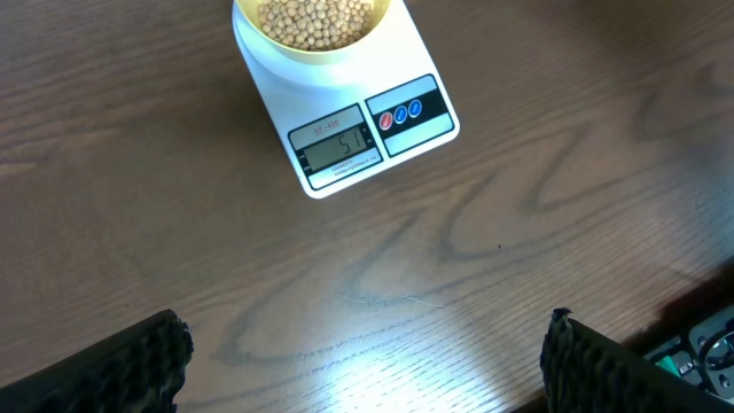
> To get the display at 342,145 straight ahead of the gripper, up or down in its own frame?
down
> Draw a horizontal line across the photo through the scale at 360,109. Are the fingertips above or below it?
below
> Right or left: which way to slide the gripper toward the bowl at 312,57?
left
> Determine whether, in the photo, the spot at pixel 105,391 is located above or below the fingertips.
below
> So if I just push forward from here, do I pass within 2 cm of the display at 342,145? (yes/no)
no
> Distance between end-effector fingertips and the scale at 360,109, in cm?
25.9 cm
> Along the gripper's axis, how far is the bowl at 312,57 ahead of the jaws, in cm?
22.0 cm
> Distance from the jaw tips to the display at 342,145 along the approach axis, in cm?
24.3 cm
